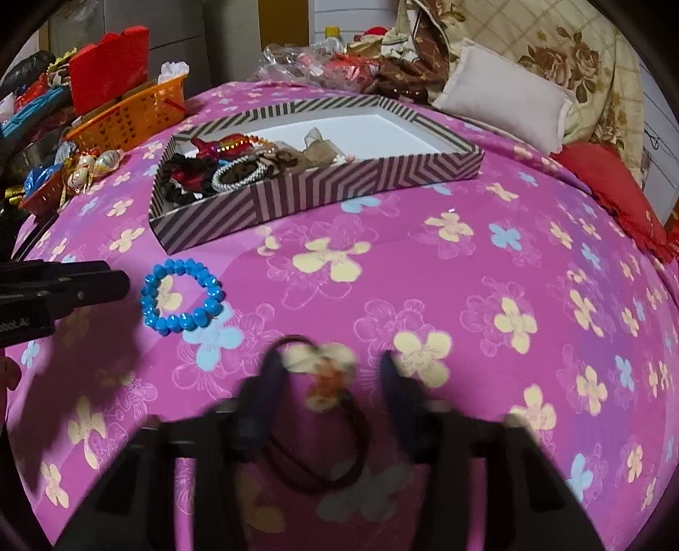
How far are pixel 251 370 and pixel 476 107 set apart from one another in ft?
2.65

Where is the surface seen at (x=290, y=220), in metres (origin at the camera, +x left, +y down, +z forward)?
(0.028, -0.054, 0.195)

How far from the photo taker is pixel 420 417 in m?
0.07

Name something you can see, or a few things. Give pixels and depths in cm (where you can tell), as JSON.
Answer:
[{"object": "blue bead bracelet", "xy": [187, 322]}, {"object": "cream flower", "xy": [323, 360], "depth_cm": 12.4}, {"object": "striped box", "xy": [323, 186], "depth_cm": 18.6}, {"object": "orange basket", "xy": [136, 110]}]

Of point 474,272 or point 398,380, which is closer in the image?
point 398,380

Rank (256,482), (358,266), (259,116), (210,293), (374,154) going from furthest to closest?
(259,116), (374,154), (358,266), (210,293), (256,482)

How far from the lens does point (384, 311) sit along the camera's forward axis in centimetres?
14.5

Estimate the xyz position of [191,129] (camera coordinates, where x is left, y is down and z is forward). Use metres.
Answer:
(0.187, -0.220, 0.269)

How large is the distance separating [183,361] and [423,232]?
0.19 m

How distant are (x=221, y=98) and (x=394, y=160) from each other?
2.030 feet

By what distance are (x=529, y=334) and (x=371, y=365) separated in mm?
112

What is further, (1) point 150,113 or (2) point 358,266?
(1) point 150,113

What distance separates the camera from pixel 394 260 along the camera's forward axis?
168mm

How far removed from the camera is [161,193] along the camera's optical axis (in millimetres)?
185

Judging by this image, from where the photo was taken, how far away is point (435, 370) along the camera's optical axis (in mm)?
123

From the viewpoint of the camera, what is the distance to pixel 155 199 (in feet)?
0.55

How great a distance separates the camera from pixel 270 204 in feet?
0.59

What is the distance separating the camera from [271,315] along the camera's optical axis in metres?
0.14
